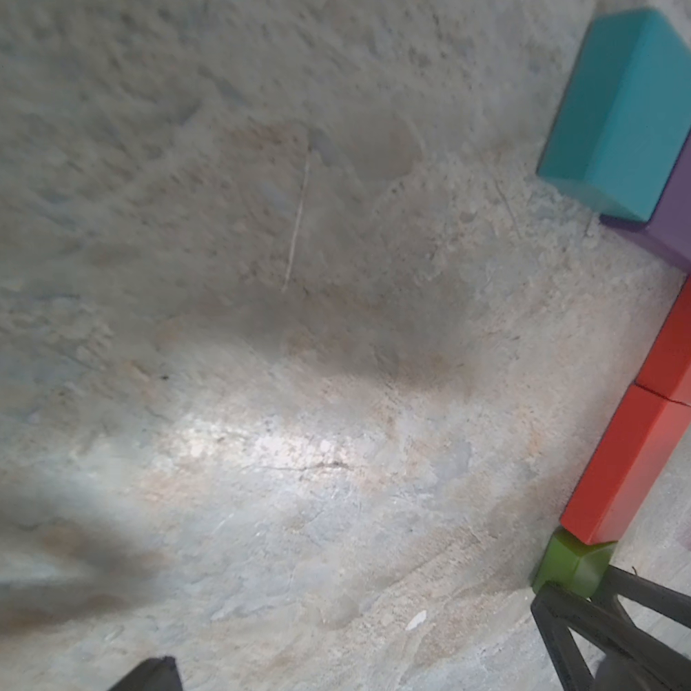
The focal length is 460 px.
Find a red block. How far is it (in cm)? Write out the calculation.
Pixel: (649, 423)
Opposite edges: (583, 541), (663, 397)
Span in the image = √((663 - 583)² + (541 - 397)²) = 165 px
Real span ≈ 5.9 cm
Distance = focal length × real span / span in the image = 460 × 5.9 / 165 = 16.4 cm
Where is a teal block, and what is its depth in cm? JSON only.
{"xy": [639, 81], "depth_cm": 9.2}
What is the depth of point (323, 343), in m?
0.097
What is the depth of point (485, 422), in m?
0.137
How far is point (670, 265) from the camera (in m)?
0.150
